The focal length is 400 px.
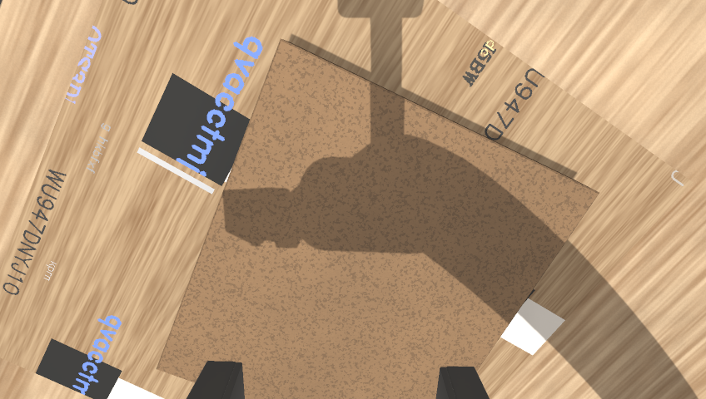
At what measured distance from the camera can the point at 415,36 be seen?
0.664ft

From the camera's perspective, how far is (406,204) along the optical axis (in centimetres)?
20.1

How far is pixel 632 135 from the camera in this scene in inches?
8.61

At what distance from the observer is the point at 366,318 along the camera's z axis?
0.728 feet

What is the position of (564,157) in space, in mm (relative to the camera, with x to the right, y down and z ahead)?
(117, -23, 221)

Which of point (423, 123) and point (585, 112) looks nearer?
point (423, 123)

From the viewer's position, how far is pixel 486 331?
0.224m

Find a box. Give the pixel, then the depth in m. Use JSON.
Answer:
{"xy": [364, 243], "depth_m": 0.207}

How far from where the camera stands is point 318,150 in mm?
192

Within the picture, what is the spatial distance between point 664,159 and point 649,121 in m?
0.024

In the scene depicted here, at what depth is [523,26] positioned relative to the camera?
0.662ft

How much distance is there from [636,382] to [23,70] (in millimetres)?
416

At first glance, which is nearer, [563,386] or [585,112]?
[585,112]

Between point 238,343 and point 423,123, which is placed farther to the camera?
point 238,343

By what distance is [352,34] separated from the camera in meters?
0.202

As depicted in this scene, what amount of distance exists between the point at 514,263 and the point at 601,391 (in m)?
0.144

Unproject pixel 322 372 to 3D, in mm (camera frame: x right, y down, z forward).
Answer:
(-18, 101, 233)

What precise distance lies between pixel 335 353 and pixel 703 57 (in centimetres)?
25.0
